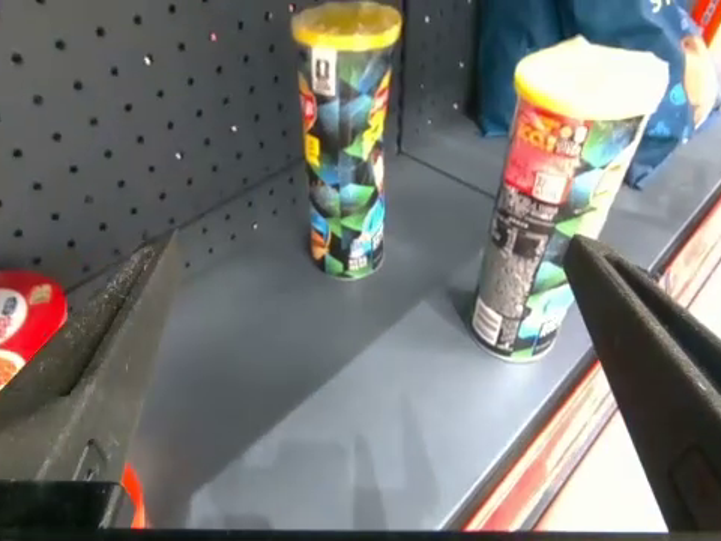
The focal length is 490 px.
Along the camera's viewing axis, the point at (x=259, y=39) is 0.373 m out.
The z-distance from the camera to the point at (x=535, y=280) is 0.321 m.
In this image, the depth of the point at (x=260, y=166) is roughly 0.434 m.
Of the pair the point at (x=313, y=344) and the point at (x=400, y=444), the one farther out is the point at (x=313, y=344).
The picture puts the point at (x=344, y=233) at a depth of 0.396 m.
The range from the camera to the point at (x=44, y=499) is 0.062 m.
